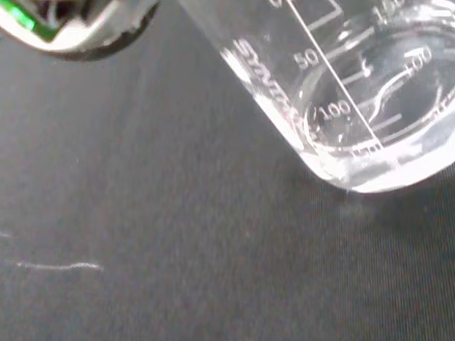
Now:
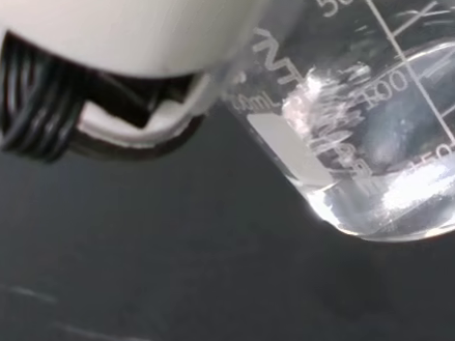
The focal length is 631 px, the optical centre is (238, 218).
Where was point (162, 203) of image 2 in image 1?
[112, 103]
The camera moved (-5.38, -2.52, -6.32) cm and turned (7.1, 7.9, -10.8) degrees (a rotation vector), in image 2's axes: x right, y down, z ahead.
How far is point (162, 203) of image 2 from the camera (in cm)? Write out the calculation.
Same point in image 1: (112, 103)
Lens distortion: small
Without the rotation = (112, 103) rotated by (-7.1, -7.9, 10.8) degrees = (39, 149)
Disparity in x = 39 - 162 = -123 px
Pixels from centre = 39 - 238 = -199 px
Depth = (focal length * move right - pixels from centre * move ahead) / disparity = (631 * (-5.38) - (-199) * (-6.32)) / (-123) = (-3394.78 - 1257.68) / (-123) = -4652.46 / (-123) = 37.8 cm
